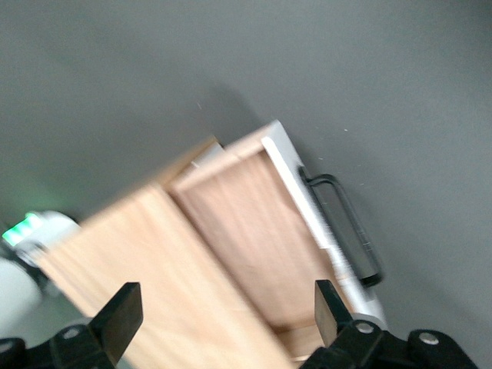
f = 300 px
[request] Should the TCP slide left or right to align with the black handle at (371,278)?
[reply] Right.
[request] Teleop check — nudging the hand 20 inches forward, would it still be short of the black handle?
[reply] No.
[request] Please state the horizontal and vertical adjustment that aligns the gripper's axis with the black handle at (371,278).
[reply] Right: 6.6 inches; down: 2.8 inches.
